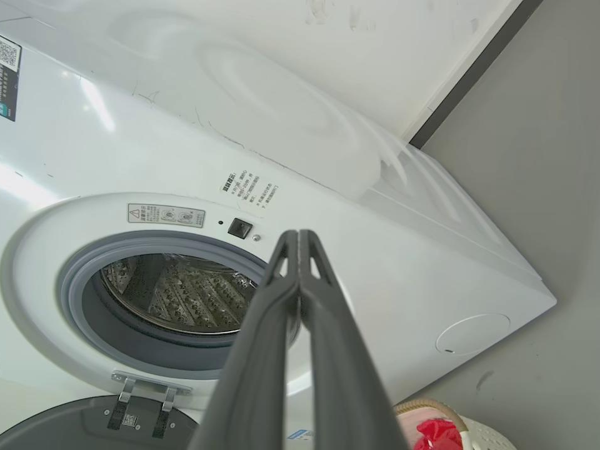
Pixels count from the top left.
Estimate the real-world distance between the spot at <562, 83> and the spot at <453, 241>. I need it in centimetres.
Around 47.4 centimetres, point to point.

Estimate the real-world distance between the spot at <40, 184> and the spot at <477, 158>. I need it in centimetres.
Around 79.9 centimetres, point to point.

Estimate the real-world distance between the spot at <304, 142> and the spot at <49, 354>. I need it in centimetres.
Around 52.2 centimetres, point to point.

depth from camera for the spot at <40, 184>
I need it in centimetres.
28.6 centimetres, roughly.

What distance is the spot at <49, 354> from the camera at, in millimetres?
The camera is 476 millimetres from the spot at <49, 354>.

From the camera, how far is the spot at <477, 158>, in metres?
About 0.716 metres.

